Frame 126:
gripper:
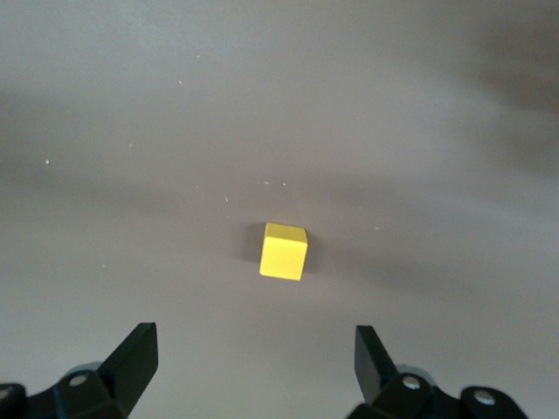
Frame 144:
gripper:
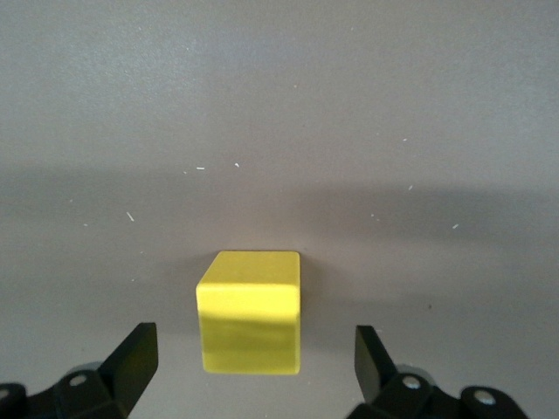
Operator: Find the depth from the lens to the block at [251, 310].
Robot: around 16.5 centimeters
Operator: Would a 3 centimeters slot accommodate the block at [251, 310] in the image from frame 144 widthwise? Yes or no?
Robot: no
